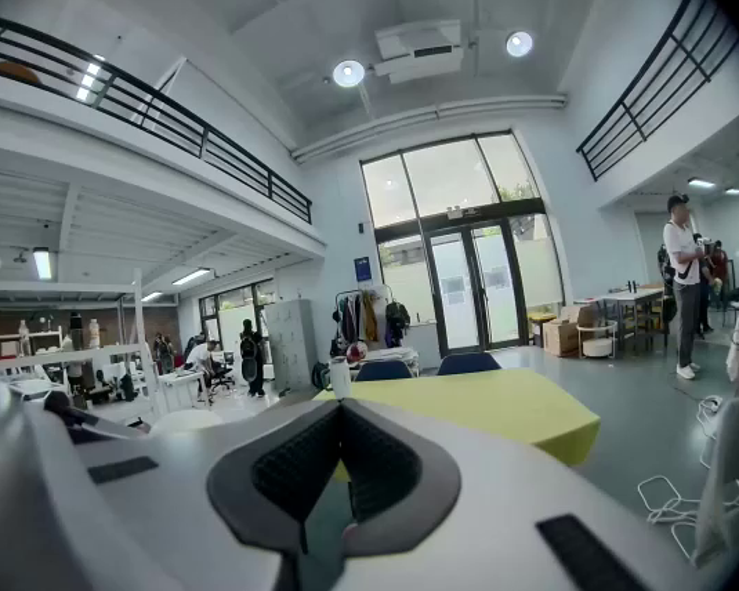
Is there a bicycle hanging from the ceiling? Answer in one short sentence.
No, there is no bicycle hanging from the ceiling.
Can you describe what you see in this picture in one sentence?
A wide-angle view past a gripper shows a bright, high-ceilinged workspace with a yellow-green table, glass doors, upper walkways with black railings, and a few people standing or working.
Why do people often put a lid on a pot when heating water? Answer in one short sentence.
A lid traps heat, so the water boils faster.
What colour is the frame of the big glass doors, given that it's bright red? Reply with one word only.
Black
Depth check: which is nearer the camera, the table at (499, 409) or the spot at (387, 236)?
the table at (499, 409)
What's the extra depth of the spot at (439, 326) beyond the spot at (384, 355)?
1.01 m
